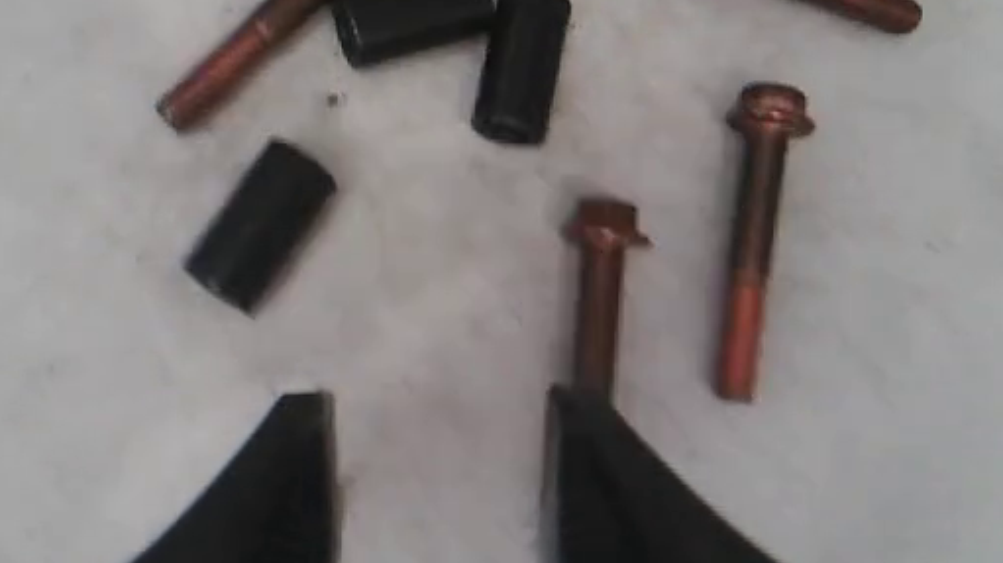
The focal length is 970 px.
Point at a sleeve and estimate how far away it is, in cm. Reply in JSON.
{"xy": [262, 224], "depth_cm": 19.6}
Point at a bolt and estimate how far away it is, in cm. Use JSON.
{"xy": [603, 293], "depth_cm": 21.5}
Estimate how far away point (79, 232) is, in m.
0.20
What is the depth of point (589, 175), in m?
0.23
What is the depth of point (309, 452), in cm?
9.9
